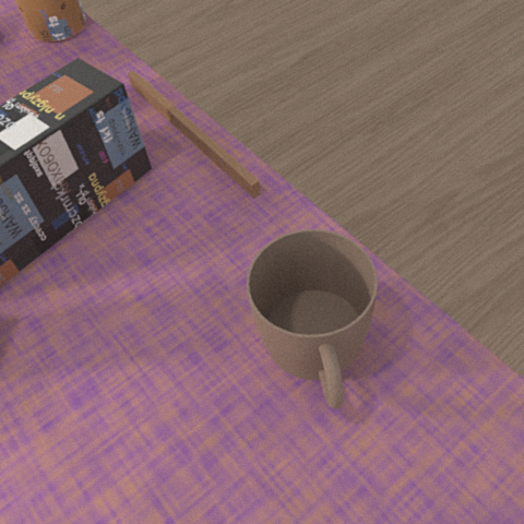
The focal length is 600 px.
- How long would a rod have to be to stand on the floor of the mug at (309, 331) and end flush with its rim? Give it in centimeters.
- 6.7 centimetres
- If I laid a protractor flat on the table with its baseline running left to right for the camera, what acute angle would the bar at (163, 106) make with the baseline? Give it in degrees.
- 52 degrees
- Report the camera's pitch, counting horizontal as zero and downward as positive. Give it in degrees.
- 53 degrees
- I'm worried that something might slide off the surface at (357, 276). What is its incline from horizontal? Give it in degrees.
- 86 degrees
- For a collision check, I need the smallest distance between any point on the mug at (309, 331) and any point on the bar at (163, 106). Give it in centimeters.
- 11.0 centimetres
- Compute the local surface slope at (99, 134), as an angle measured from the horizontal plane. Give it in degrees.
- 90 degrees
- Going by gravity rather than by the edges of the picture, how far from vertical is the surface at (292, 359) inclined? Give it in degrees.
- 5 degrees
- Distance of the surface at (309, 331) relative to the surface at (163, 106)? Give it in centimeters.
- 29.0 centimetres
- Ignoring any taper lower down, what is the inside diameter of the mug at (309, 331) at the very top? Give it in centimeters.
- 8.2 centimetres
